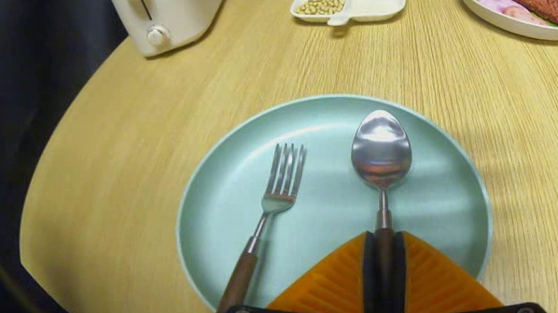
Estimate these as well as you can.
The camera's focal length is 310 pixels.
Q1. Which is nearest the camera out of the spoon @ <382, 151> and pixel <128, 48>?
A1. The spoon @ <382, 151>.

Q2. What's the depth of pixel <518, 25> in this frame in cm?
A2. 22.6 centimeters.

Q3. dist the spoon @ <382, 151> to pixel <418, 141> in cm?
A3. 4.3 centimeters.

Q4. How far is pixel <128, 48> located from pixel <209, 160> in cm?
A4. 42.1 centimeters.

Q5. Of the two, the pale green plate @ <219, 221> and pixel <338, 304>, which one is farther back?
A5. The pale green plate @ <219, 221>.

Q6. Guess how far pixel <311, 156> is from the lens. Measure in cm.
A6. 23.5 centimeters.

